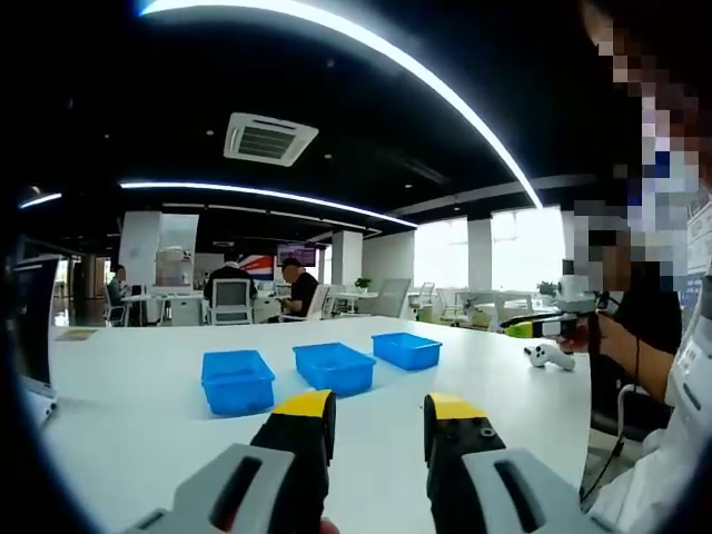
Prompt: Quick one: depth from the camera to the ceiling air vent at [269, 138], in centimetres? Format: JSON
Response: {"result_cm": 191.8}

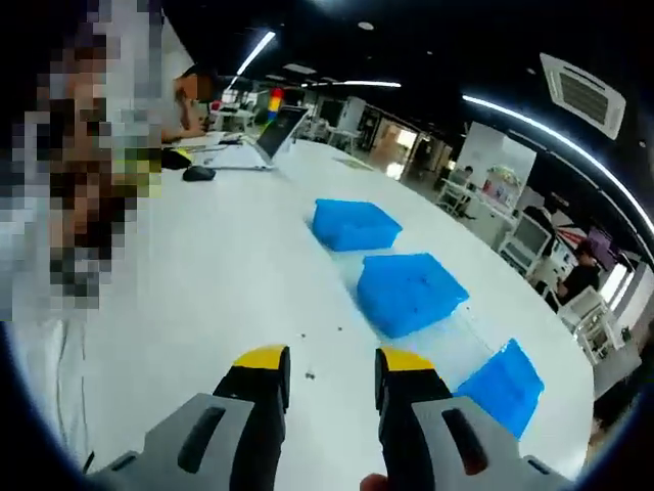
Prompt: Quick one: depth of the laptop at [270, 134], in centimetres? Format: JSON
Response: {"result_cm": 80.9}

